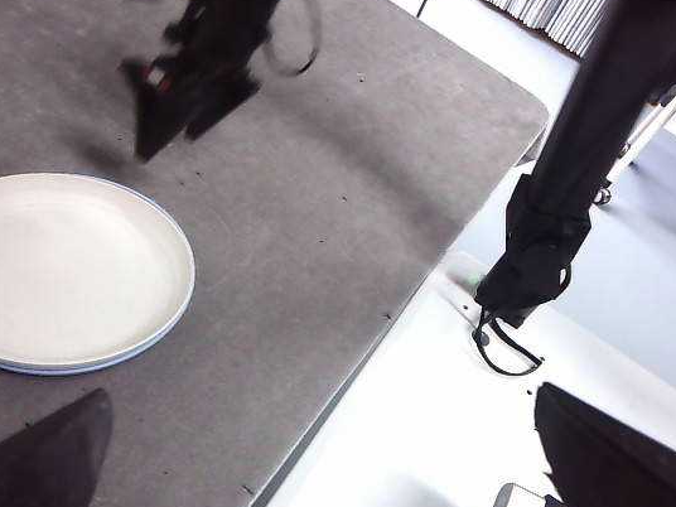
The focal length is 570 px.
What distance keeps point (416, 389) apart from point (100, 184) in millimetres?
346

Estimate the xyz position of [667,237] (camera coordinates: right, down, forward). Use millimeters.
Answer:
(1334, -63, 2361)

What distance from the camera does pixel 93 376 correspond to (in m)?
0.43

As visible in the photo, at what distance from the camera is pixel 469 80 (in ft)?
3.17

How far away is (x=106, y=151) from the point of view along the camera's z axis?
22.85 inches

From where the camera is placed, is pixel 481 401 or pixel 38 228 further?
pixel 481 401

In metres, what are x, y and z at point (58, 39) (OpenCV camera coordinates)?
(-0.326, -0.249, 0.670)

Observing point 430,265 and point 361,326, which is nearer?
point 361,326

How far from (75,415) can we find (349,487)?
1.224ft

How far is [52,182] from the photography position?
51.1cm

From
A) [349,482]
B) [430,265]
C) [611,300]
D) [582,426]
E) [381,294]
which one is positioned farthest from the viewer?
[611,300]

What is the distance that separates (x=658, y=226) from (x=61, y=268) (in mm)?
2474

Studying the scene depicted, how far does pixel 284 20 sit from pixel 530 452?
0.69 metres

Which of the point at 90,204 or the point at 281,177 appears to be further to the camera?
the point at 281,177

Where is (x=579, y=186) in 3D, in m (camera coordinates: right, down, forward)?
(0.212, -0.059, 0.510)

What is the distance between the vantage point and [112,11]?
29.28 inches

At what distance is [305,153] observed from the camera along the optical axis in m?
0.69

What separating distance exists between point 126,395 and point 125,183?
226mm

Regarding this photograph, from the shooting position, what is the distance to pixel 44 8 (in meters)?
0.70

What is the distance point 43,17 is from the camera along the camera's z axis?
0.69m

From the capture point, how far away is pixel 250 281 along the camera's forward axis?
53.6cm

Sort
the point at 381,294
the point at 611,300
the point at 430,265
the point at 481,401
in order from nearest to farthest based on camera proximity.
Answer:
the point at 481,401
the point at 381,294
the point at 430,265
the point at 611,300

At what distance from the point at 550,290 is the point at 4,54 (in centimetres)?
62.2
